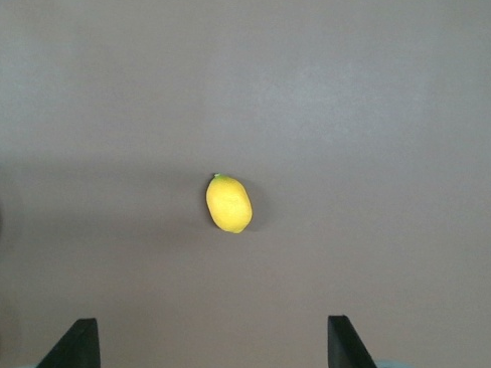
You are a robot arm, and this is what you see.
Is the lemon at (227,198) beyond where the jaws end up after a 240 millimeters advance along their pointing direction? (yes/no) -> Yes.
